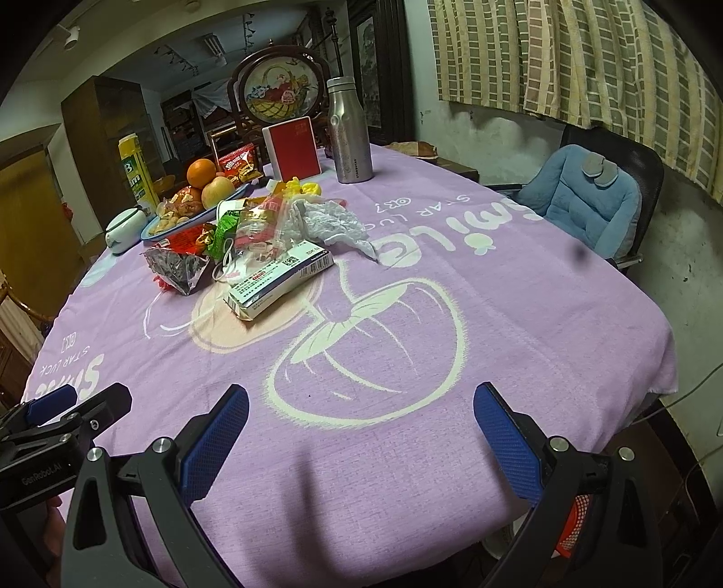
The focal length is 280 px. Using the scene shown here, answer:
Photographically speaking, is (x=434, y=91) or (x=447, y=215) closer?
(x=447, y=215)

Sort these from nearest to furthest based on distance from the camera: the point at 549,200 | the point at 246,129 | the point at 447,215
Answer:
the point at 447,215, the point at 246,129, the point at 549,200

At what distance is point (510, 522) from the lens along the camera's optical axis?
0.090 m

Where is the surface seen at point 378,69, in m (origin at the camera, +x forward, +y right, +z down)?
(1.238, 0.098, -1.470)

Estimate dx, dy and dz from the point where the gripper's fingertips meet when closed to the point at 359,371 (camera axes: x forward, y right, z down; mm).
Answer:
(46, -4, 4)

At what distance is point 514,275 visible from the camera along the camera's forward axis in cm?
21.7

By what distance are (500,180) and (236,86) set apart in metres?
1.156

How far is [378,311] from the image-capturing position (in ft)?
0.697

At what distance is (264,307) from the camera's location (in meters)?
0.232

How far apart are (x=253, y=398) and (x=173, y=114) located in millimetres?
5119

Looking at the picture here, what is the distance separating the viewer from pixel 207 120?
3009 millimetres

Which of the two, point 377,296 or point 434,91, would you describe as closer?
point 377,296

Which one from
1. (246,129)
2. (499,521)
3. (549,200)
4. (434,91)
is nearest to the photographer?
(499,521)

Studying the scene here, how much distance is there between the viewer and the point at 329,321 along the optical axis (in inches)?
8.34

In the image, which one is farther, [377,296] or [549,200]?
[549,200]

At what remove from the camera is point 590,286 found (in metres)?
0.187

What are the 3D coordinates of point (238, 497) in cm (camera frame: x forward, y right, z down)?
(11.7, -6.9, 10.5)

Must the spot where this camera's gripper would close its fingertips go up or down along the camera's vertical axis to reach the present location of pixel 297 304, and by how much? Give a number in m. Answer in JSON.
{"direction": "up", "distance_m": 0.040}

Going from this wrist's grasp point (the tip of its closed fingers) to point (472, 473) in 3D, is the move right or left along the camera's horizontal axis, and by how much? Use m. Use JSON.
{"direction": "right", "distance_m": 0.054}

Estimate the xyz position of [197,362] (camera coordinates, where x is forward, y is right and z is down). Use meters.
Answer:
(0.198, -0.137, 0.045)

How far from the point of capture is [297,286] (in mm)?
251

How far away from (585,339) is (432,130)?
5.545 ft

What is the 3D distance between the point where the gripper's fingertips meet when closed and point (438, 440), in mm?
52

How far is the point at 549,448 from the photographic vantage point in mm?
60

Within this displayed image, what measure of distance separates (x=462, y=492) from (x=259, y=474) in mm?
109

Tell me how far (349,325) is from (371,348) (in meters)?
0.028
